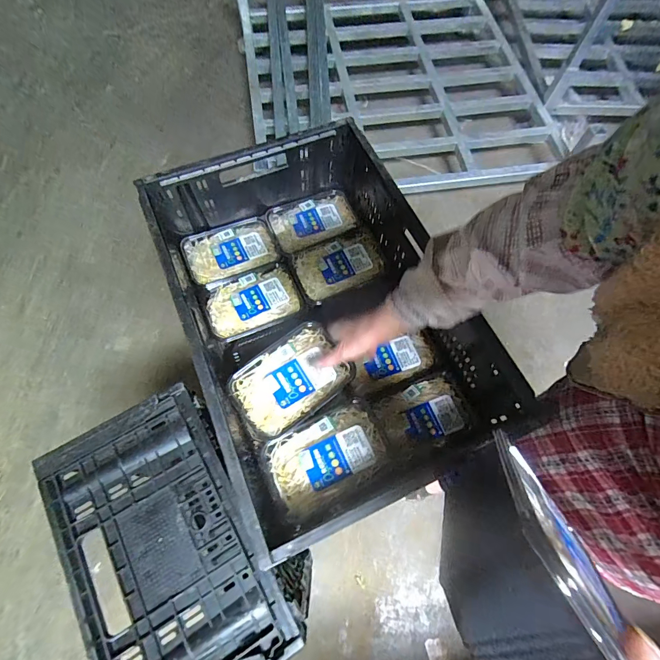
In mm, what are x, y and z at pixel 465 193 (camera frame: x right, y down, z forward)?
(537, -541, 1451)

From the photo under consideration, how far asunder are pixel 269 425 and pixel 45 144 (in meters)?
1.932

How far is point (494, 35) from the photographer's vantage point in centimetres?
171.0

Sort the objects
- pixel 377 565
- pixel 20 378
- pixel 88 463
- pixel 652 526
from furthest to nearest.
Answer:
pixel 20 378 > pixel 377 565 > pixel 88 463 > pixel 652 526

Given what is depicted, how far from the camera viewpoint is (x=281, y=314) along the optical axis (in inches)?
27.72

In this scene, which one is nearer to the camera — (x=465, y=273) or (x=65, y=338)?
(x=465, y=273)

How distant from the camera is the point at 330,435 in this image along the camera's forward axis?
1.813 ft

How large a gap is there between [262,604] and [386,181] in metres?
0.662

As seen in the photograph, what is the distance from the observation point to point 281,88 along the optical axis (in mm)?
1592

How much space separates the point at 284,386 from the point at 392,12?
6.857 feet

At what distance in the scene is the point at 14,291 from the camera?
141.6cm

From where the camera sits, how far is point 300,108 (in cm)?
153.9

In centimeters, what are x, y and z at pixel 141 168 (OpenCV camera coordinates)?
(-83.8, -71.8, 163.0)

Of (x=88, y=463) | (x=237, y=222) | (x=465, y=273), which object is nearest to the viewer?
(x=465, y=273)

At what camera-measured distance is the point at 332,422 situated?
0.564 metres

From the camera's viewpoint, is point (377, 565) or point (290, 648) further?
point (377, 565)

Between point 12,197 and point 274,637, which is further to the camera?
point 12,197

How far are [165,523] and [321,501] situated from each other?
0.744 ft

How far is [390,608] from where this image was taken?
106.1 cm

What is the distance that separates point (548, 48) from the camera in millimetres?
1680

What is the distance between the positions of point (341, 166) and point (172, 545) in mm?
726

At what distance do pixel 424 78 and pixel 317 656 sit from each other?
7.229 feet

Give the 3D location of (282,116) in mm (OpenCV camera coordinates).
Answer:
(-195, -884, 1518)
